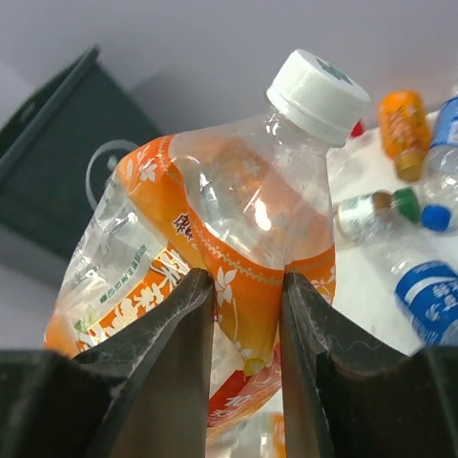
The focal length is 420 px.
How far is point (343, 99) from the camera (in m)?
0.141
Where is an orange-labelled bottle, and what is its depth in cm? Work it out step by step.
Position in the image: (403, 116)
Endpoints: (398, 92), (413, 180)
Size in the image = √((413 − 398)² + (180 − 92)²) = 89 px
Actual size ≈ 12.2 cm
Depth = focal length × actual size ÷ size in the image = 420 × 12.2 ÷ 89 = 57.6 cm
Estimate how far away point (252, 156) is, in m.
0.147
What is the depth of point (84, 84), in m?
0.590
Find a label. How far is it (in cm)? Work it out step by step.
Position in the image: (434, 293)
Endpoints: (420, 265), (452, 322)
Size in the image = √((452 − 420)² + (322 − 265)²) = 65 px
Actual size ≈ 6.2 cm
Depth = focal length × actual size ÷ size in the image = 420 × 6.2 ÷ 65 = 40.1 cm
